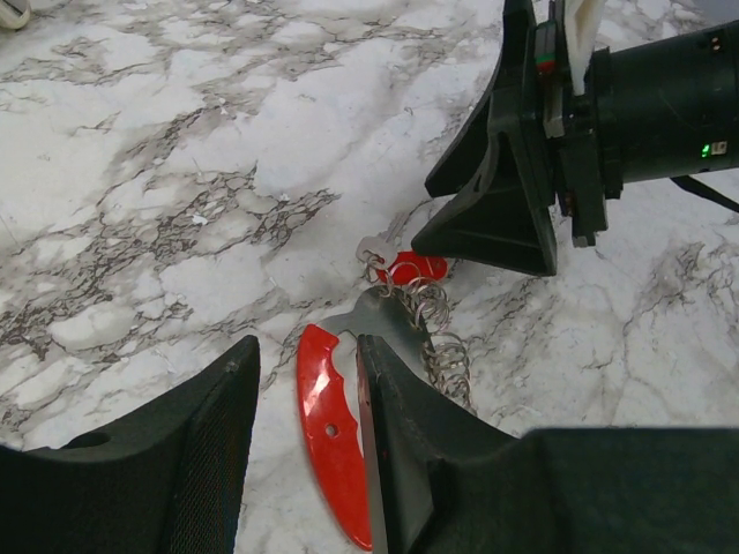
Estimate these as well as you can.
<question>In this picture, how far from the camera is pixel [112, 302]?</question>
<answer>The distance between the lens and pixel [112, 302] is 252 mm.</answer>
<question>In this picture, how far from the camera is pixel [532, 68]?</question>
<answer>The distance between the lens and pixel [532, 68] is 200 mm.</answer>
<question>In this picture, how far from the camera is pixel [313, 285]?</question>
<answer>The distance between the lens and pixel [313, 285] is 295 mm.</answer>
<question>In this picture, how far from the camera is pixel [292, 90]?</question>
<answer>The distance between the lens and pixel [292, 90] is 355 mm.</answer>
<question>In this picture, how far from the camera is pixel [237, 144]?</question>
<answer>The distance between the lens and pixel [237, 144] is 320 mm.</answer>
